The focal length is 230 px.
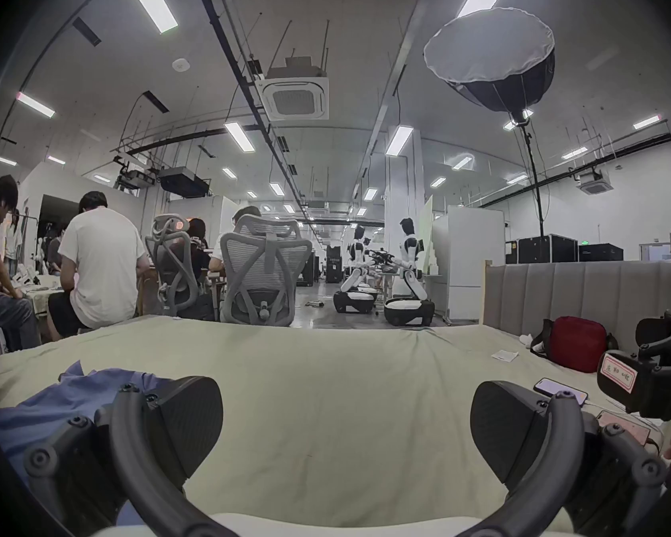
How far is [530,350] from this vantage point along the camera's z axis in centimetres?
59.5

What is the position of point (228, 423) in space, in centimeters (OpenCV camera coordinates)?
(-20.6, 29.0, 33.4)

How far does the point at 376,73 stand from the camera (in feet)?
11.229

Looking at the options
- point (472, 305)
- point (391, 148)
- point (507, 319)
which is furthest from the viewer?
point (391, 148)

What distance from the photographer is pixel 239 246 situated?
3.636ft

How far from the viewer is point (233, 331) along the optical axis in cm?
95.0

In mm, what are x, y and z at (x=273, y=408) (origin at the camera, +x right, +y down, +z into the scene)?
(-133, 293, 408)

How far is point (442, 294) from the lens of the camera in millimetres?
3223

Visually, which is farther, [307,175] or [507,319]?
[307,175]

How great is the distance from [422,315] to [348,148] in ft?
17.953

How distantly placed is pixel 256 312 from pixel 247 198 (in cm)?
713.7

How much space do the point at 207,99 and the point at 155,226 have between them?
4.718 metres

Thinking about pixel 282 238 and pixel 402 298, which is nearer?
pixel 282 238

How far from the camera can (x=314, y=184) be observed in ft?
25.315

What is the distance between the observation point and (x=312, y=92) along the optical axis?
256.0cm

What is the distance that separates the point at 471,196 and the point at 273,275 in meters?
8.030

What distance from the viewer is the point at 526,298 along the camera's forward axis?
77.5 centimetres

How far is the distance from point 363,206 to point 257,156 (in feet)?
12.386

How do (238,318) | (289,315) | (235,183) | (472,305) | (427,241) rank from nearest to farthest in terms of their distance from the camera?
(238,318) → (289,315) → (472,305) → (427,241) → (235,183)

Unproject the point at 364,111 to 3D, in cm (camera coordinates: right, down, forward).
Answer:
(66.0, -389.8, 472.1)

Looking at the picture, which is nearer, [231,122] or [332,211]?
[231,122]

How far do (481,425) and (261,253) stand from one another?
1.169 m

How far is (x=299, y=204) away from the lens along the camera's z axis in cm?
755.2
